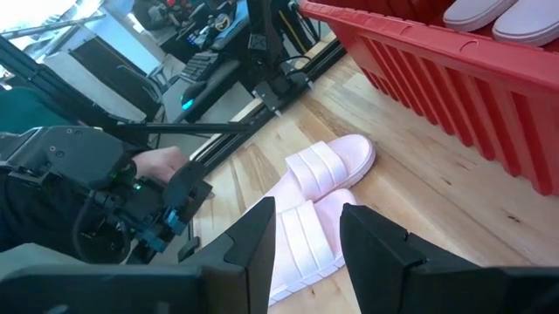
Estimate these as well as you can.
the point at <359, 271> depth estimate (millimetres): 84
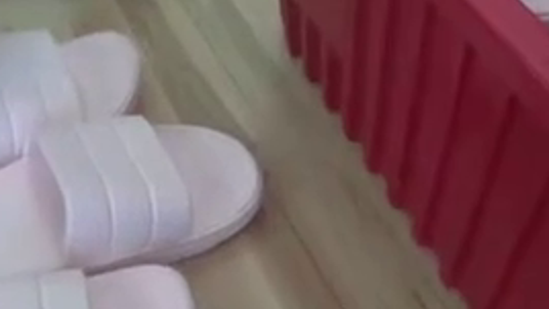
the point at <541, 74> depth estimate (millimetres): 218
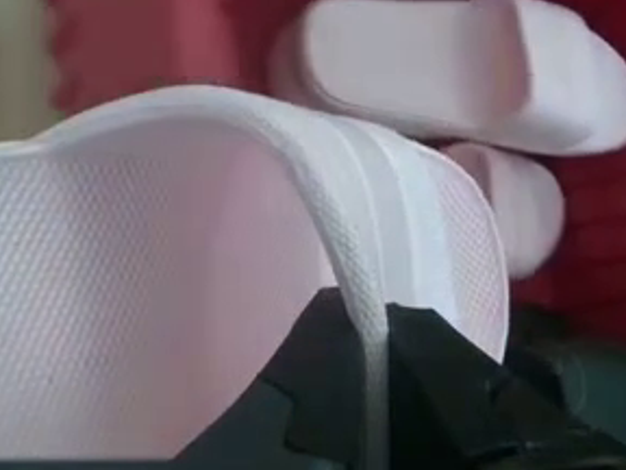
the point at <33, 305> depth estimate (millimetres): 129
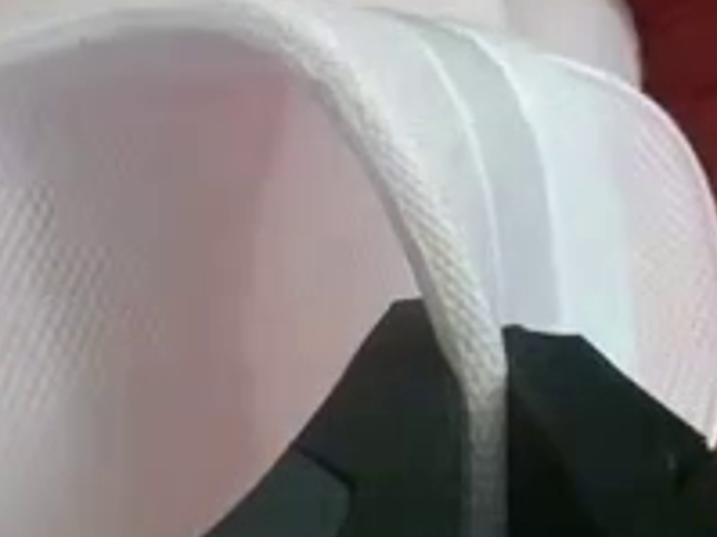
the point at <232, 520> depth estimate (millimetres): 66
